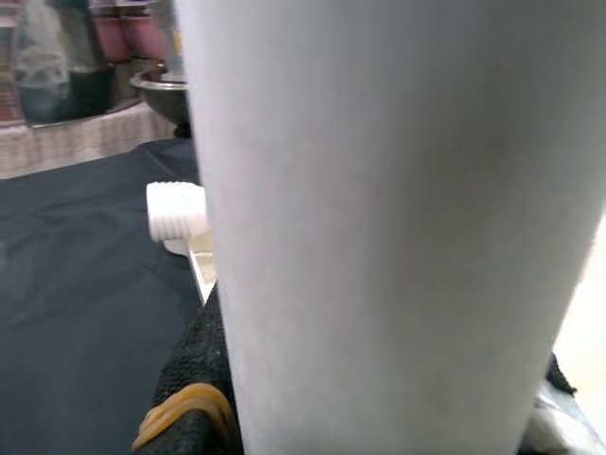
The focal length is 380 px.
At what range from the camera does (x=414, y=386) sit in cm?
5.4

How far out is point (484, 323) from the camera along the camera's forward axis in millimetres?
49

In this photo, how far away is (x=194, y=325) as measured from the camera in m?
0.07

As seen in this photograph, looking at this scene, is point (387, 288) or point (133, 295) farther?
point (133, 295)

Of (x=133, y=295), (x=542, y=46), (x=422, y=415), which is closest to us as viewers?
(x=542, y=46)

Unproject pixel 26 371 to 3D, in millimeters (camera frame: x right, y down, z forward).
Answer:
(-166, 88, 235)

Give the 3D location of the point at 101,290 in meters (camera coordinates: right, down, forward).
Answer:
(-0.151, 0.050, 0.294)

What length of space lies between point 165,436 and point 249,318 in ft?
0.08

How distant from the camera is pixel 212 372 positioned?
6.7cm

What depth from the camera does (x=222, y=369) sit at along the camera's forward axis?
6.7cm

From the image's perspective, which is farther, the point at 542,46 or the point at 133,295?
the point at 133,295

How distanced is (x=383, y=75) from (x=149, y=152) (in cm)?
55.5

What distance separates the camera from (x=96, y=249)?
339 mm

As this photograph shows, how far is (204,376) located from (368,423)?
2.8cm

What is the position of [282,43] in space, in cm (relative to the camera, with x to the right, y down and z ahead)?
(-0.2, -1.9, 4.0)

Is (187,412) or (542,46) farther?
(187,412)

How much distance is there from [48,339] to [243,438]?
0.25 meters

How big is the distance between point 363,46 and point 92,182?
495 mm

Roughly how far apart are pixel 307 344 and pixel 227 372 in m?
0.02

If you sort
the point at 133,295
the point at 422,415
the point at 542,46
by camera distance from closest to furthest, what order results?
the point at 542,46 < the point at 422,415 < the point at 133,295

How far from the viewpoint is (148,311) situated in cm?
27.2

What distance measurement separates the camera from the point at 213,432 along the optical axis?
63 millimetres

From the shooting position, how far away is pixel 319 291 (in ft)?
0.17
